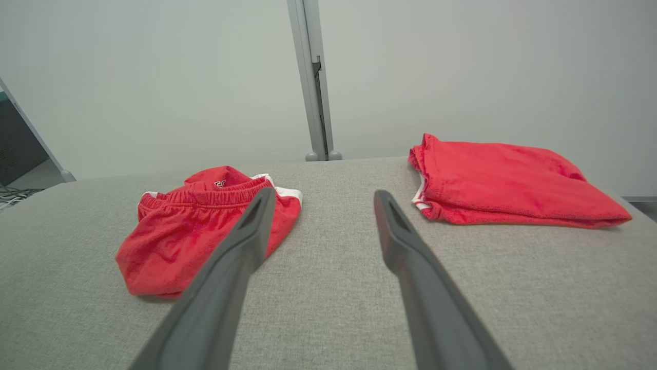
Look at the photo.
Query: I'd like the distance from the camera to pixel x=110, y=204. In centimeters, please.
Result: 39.7 cm
Query: 10 cm: is pixel x=316, y=237 farther than that from the camera?
Result: Yes
Query: I'd like the distance from the camera to pixel x=466, y=218. In centimeters, please.
Result: 26.6 cm
Query: Along the viewing direction, how far away is pixel x=504, y=150? In centimeters, please.
Result: 33.8 cm
Query: Quick check: how far is pixel x=371, y=87 from pixel x=466, y=218? In centimeters, please.
Result: 44.7 cm
Query: Between pixel x=371, y=87 and pixel x=287, y=134, which is further from where the shot was taken?
Result: Pixel x=287, y=134
Query: What depth does the camera see pixel x=209, y=67 at? In centimeters, please.
Result: 63.5 cm
